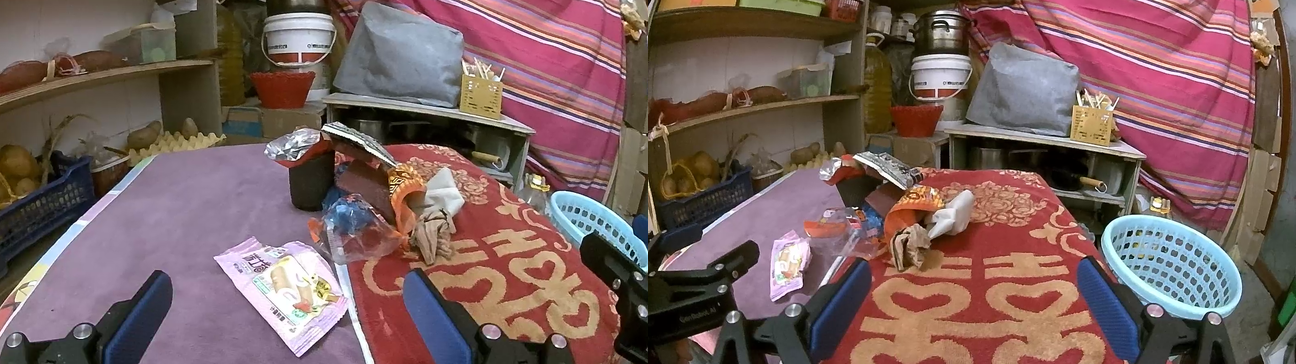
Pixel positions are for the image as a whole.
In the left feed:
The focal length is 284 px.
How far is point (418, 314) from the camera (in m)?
0.093
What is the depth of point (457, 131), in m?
0.973
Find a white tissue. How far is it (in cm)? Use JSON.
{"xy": [446, 191], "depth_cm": 28.9}
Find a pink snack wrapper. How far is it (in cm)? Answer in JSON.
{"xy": [284, 292], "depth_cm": 20.3}
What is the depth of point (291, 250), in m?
0.240
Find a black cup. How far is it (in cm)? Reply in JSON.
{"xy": [311, 182], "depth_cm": 33.6}
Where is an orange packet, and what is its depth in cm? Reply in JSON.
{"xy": [405, 187], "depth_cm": 28.3}
